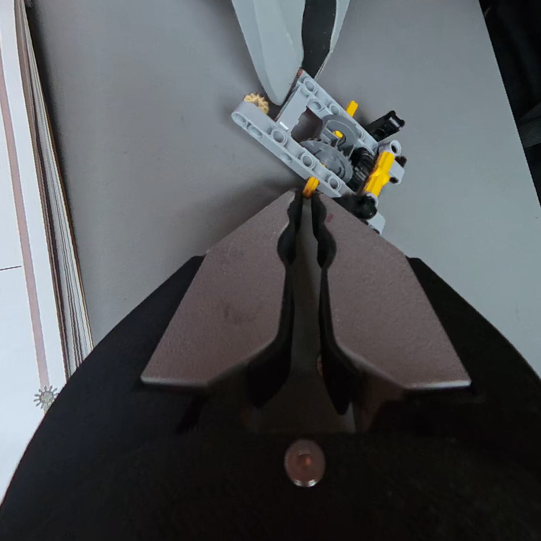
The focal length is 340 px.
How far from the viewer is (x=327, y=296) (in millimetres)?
84

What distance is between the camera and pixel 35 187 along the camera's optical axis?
0.118 meters

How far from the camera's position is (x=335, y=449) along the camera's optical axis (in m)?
0.054

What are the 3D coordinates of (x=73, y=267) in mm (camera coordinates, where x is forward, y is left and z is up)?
(129, 68, 3)

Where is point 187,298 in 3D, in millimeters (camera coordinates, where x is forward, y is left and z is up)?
(87, 19, -6)

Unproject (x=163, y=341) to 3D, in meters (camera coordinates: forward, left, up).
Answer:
(0.078, 0.022, -0.014)

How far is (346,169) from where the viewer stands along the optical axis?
0.141 m

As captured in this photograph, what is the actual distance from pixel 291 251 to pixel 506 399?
2.73 inches

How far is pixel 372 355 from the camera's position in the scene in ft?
0.230

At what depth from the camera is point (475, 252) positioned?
0.594 feet

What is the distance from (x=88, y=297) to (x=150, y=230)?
0.031 meters

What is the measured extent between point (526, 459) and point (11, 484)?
79 millimetres

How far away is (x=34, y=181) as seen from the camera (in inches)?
4.63

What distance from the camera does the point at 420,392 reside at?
64 millimetres

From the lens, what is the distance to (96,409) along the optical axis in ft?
0.223
